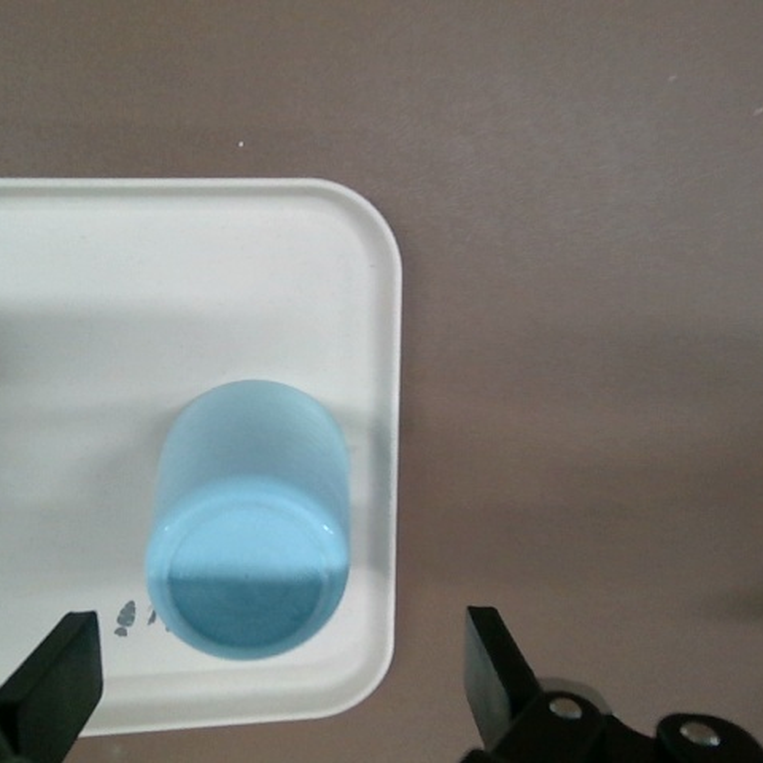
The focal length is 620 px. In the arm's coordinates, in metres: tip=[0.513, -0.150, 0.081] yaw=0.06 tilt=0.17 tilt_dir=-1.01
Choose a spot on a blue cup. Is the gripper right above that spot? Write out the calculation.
Blue cup: at (248, 542)
Going straight down, the gripper lands at: (285, 621)
Error right in the image ≈ -0.009 m
Error up in the image ≈ 0.025 m
Image right, in the arm's axes = (cos(yaw), sin(yaw)) = (cos(0.06), sin(0.06)) = (0.998, 0.060)
Image up, in the arm's axes = (-sin(yaw), cos(yaw)) = (-0.060, 0.998)
Move = error right × image right + error up × image up = -0.009 × (0.998, 0.060) + 0.025 × (-0.060, 0.998) = (-0.010, 0.024) m
Goal = tip + move = (0.513, -0.150) + (-0.010, 0.024) = (0.503, -0.126) m
Length of the move = √((-0.010)² + 0.024²) = 0.026 m
Lined up (within 0.02 m)? 0.026 ≥ 0.02, so no
